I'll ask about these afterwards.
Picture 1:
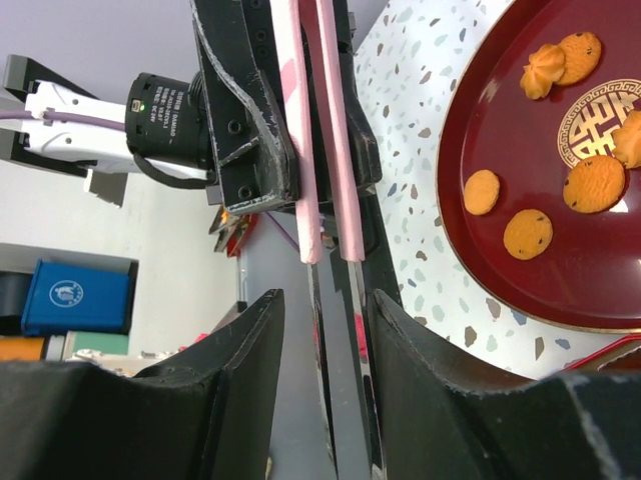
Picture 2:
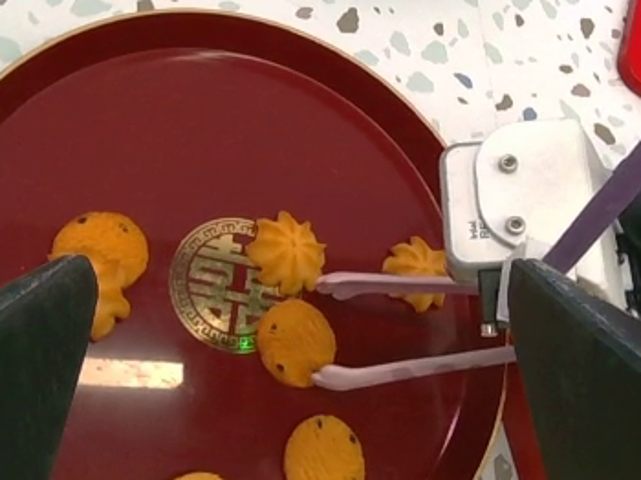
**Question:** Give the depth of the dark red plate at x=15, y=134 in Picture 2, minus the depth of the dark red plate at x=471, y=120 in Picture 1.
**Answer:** -0.058m

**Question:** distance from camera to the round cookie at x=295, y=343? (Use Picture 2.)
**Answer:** Around 0.356m

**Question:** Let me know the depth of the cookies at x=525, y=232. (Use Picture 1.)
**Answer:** Around 0.326m

